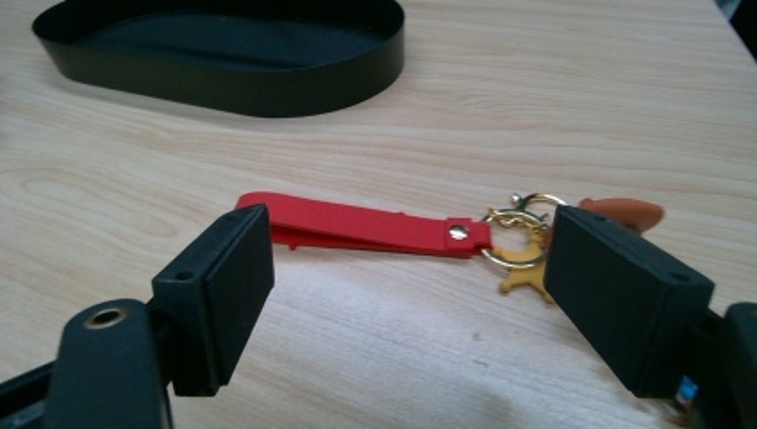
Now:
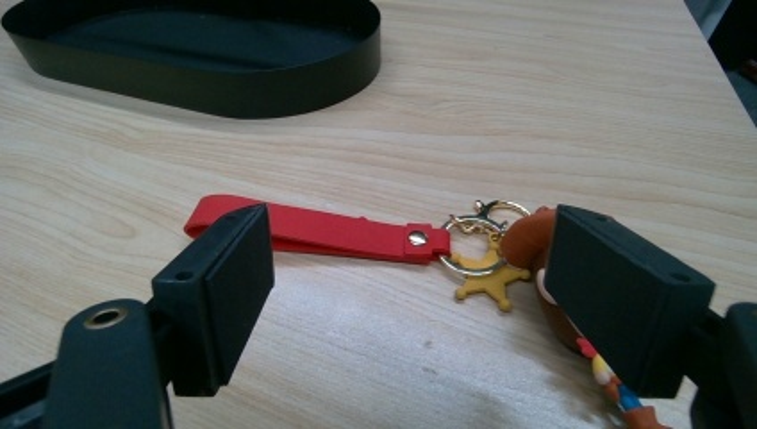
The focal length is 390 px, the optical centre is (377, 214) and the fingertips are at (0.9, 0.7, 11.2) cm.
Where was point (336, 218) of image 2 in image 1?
[374, 214]
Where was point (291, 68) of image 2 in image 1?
[316, 67]
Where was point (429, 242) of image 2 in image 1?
[470, 236]
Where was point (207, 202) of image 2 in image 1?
[245, 200]
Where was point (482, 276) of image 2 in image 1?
[526, 269]
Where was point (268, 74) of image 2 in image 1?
[293, 73]
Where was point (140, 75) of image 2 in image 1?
[168, 77]
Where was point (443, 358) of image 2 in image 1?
[493, 350]
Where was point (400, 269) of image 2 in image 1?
[443, 263]
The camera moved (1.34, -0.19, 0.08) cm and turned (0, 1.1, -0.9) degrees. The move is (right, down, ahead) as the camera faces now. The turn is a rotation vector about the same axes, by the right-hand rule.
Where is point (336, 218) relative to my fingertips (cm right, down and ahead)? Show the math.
Match in image 1: (374, 214)
Lens distortion: small
Without the rotation = (374, 214) rotated by (0, -1.1, 0.9) degrees = (367, 214)
Disparity in x = 367 − 336 = 31 px
Pixels from centre = 367 − 377 = -10 px
Depth = (focal length × move right − pixels from centre × move ahead) ÷ disparity = (390 × 1.34 − (-10) × 0.08) ÷ 31 = (522.6 − (-0.8)) ÷ 31 = 523.4 ÷ 31 = 16.9 cm
Right of the camera = (x − centre x) × depth ÷ focal length = (336 − 377) × 16.9 ÷ 390 = -1.8 cm
Down from the camera = (y − centre y) × depth ÷ focal length = (218 − 214) × 16.9 ÷ 390 = 0.2 cm
From the fingertips = (right, down, depth) − fingertips = (-1.8, 0.2, 16.9) − (0.9, 0.7, 11.2) = (-2.7, -0.5, 5.7) cm
Between the fingers? no
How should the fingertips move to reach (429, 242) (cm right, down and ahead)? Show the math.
Match in image 1: (470, 236)
Lens distortion: small
Without the rotation = (470, 236) rotated by (0, -1.1, 0.9) degrees = (462, 237)
Disparity in x = 462 − 429 = 33 px
Pixels from centre = 462 − 377 = 85 px
Depth = (focal length × move right − pixels from centre × move ahead) ÷ disparity = (390 × 1.34 − 85 × 0.08) ÷ 33 = (522.6 − 6.8) ÷ 33 = 515.8 ÷ 33 = 15.6 cm
Right of the camera = (x − centre x) × depth ÷ focal length = (429 − 377) × 15.6 ÷ 390 = 2.1 cm
Down from the camera = (y − centre y) × depth ÷ focal length = (242 − 214) × 15.6 ÷ 390 = 1.1 cm
From the fingertips = (right, down, depth) − fingertips = (2.1, 1.1, 15.6) − (0.9, 0.7, 11.2) = (1.2, 0.4, 4.4) cm
Between the fingers? no
